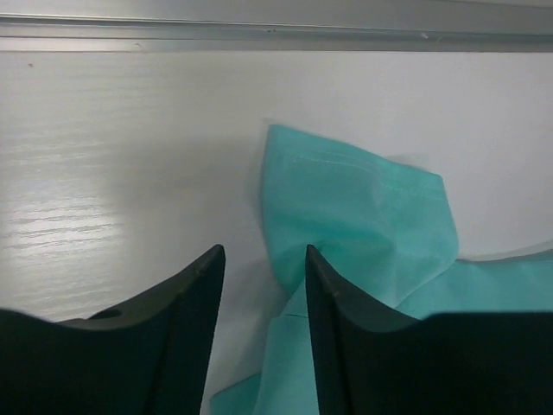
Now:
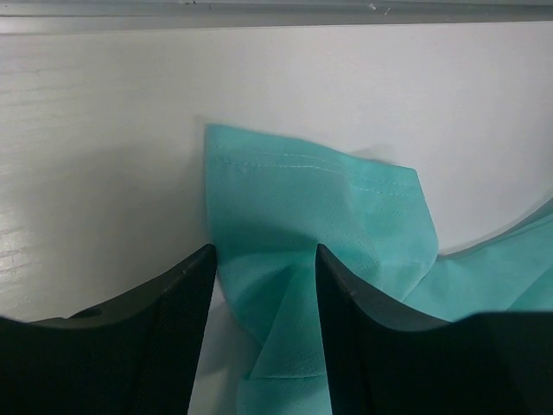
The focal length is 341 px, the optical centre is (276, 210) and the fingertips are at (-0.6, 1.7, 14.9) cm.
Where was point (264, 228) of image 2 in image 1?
[305, 207]
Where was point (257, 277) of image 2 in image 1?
[295, 244]
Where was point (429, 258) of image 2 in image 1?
[449, 256]
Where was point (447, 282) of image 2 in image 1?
[466, 282]
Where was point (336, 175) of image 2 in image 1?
[369, 173]
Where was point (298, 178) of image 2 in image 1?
[336, 172]
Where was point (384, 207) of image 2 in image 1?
[409, 204]
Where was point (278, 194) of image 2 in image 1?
[320, 182]
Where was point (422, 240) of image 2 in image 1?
[442, 238]
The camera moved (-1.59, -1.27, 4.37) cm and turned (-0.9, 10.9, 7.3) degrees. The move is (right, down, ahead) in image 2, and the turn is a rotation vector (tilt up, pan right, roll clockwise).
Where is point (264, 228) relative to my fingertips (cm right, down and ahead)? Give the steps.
Same point in image 1: (305, 207)
Lens distortion: small
Corrected for the turn = (305, 207) rotated by (0.9, -10.9, -7.3) degrees = (239, 202)
Shift in y = 202 - 228 = -26 px
Pixels from centre = 202 - 210 = -8 px
Depth = (focal length · move down - pixels from centre · move ahead) / shift = (341 · (-1.27) - (-8) · 4.37) / (-26) = (-433.07 - (-34.96)) / (-26) = -398.11 / (-26) = 15.3 cm
Right of the camera = (x - centre x) · depth / focal length = (264 - 276) · 15.3 / 341 = -0.5 cm
Down from the camera = (y - centre y) · depth / focal length = (228 - 210) · 15.3 / 341 = 0.8 cm
From the fingertips = (right, down, depth) - fingertips = (-0.5, 0.8, 15.3) - (-0.6, 1.7, 14.9) = (0.1, -0.9, 0.4) cm
Would closing now pinch that exact spot? maybe
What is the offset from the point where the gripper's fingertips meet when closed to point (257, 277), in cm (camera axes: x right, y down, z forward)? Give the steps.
Same point in image 1: (295, 244)
Lens distortion: small
Corrected for the turn = (295, 244) rotated by (0.9, -10.9, -7.3) degrees = (234, 240)
Shift in y = 240 - 277 = -37 px
Pixels from centre = 240 - 210 = 30 px
Depth = (focal length · move down - pixels from centre · move ahead) / shift = (341 · (-1.27) - 30 · 4.37) / (-37) = (-433.07 - 131.1) / (-37) = -564.17 / (-37) = 15.2 cm
Right of the camera = (x - centre x) · depth / focal length = (257 - 276) · 15.2 / 341 = -0.8 cm
Down from the camera = (y - centre y) · depth / focal length = (277 - 210) · 15.2 / 341 = 3.0 cm
From the fingertips = (right, down, depth) - fingertips = (-0.8, 3.0, 15.2) - (-0.6, 1.7, 14.9) = (-0.2, 1.3, 0.3) cm
Would closing now pinch that exact spot? maybe
